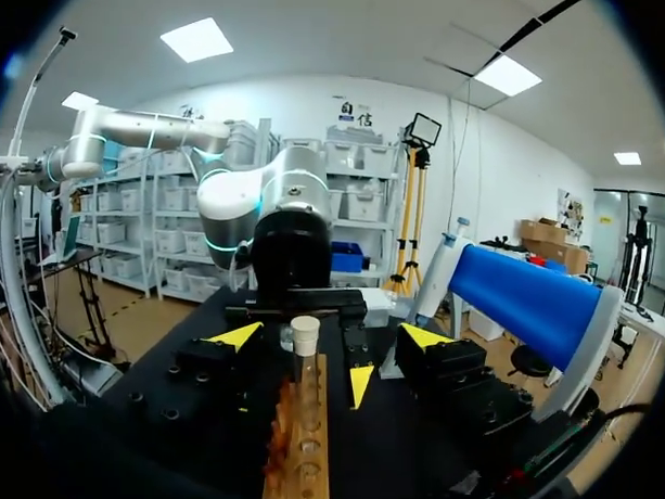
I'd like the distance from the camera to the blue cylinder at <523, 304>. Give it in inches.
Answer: 6.0 inches
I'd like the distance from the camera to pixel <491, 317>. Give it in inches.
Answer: 7.6 inches
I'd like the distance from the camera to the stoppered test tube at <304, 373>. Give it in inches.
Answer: 6.2 inches
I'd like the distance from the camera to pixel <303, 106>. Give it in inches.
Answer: 84.6 inches
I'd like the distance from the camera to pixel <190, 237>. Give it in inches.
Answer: 72.9 inches
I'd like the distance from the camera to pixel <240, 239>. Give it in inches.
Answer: 13.2 inches
